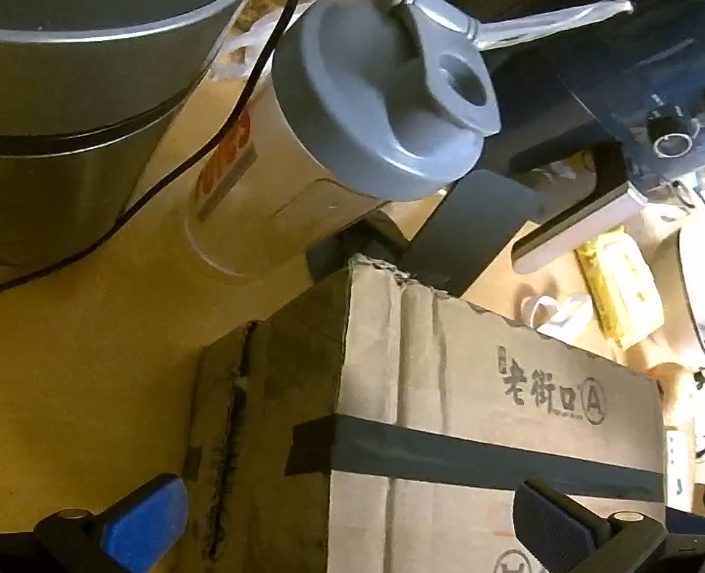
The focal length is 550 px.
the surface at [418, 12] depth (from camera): 174 millimeters.
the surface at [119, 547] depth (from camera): 88 millimeters.
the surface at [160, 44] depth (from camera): 121 millimeters.
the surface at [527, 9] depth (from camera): 335 millimeters.
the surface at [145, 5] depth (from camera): 113 millimeters.
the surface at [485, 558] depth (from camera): 169 millimeters.
